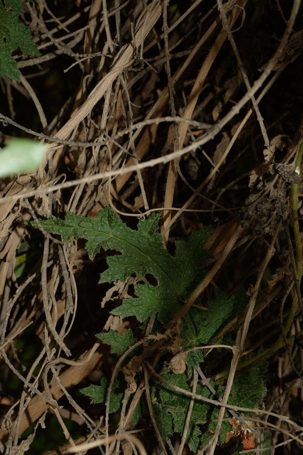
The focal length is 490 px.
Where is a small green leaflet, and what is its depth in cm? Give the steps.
Location: (140, 259)
Endpoints: (40, 219), (194, 287)
Span in the image = sqrt((194 - 40)^2 + (287 - 219)^2) = 168 px
Real span ≈ 11.0 cm
Distance = focal length * real span / span in the image = 490 * 11.0 / 168 = 32.1 cm
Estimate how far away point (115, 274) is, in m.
0.319
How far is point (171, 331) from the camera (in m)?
0.311
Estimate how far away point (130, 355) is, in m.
0.326
